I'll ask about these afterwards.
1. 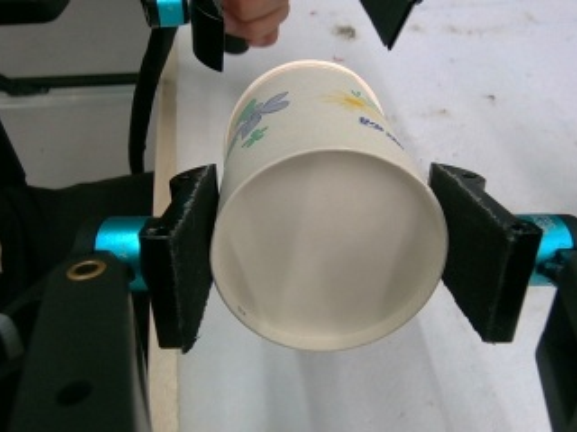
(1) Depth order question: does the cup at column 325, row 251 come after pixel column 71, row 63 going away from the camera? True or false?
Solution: false
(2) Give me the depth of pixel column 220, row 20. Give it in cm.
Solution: about 13 cm
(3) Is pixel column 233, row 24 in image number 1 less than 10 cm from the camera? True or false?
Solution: false
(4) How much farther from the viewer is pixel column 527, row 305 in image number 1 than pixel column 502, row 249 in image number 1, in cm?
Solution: about 13 cm
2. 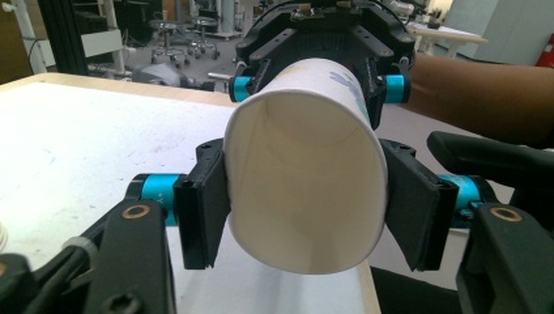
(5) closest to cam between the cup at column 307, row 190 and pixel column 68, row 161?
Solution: the cup at column 307, row 190
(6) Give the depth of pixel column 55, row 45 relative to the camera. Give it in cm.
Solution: about 110 cm
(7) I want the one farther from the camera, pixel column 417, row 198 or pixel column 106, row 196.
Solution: pixel column 106, row 196
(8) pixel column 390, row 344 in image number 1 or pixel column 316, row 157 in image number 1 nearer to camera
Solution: pixel column 316, row 157 in image number 1
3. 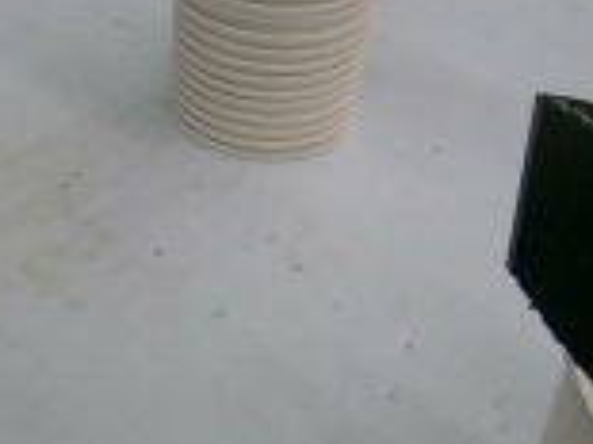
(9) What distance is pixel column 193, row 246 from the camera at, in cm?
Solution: about 27 cm
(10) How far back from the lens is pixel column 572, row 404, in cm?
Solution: about 15 cm
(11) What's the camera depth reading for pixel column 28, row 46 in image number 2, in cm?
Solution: about 169 cm
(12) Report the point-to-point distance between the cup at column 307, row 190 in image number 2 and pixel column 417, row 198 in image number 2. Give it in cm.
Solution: about 5 cm
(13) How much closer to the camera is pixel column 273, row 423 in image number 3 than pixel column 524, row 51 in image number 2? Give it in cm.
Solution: 373 cm
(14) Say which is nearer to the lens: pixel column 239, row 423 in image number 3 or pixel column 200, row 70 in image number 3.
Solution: pixel column 239, row 423 in image number 3
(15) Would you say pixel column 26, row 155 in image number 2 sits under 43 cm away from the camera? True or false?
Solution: true
